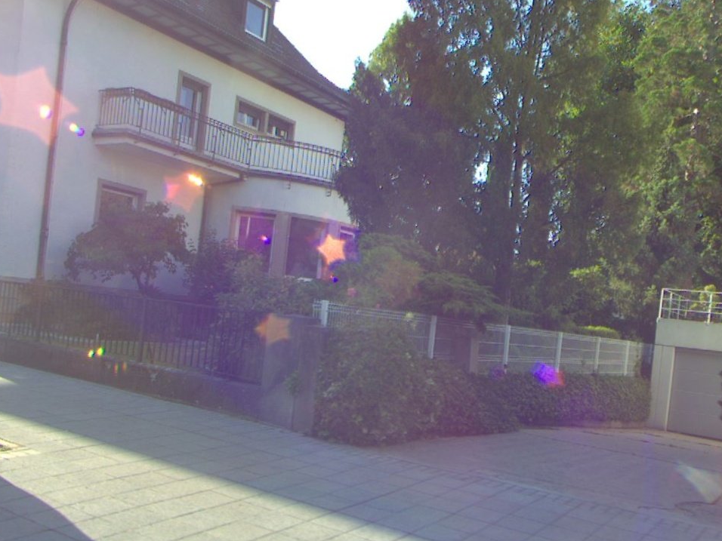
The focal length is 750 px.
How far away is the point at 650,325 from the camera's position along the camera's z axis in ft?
71.9

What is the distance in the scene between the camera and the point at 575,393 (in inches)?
539

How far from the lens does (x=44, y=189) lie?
17.1 metres

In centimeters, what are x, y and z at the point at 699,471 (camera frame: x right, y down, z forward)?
(373, 213, 787)

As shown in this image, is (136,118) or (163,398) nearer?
(163,398)

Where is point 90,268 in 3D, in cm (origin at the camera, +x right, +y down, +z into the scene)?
(-570, -1, 1614)

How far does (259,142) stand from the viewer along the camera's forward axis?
20701mm

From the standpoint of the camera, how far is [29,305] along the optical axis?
1544 centimetres

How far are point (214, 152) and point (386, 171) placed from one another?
8.99m

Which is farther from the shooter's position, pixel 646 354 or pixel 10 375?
pixel 646 354

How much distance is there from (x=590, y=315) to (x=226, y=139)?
38.8ft

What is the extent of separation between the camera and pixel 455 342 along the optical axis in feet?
34.6

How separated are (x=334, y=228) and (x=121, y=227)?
6233mm

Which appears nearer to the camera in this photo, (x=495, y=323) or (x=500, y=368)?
(x=495, y=323)

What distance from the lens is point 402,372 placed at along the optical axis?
7.33 m

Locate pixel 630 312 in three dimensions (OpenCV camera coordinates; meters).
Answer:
(7.92, 1.18, 21.37)

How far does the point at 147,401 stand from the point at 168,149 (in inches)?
423

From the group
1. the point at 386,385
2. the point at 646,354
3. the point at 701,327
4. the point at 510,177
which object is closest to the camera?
the point at 386,385

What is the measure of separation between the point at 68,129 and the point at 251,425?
12.2 meters

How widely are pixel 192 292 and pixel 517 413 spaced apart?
408 inches

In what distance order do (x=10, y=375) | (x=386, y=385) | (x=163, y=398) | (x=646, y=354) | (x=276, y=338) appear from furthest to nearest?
1. (x=646, y=354)
2. (x=10, y=375)
3. (x=163, y=398)
4. (x=276, y=338)
5. (x=386, y=385)

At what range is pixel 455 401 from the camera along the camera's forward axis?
849cm

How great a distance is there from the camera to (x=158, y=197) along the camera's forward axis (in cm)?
1971
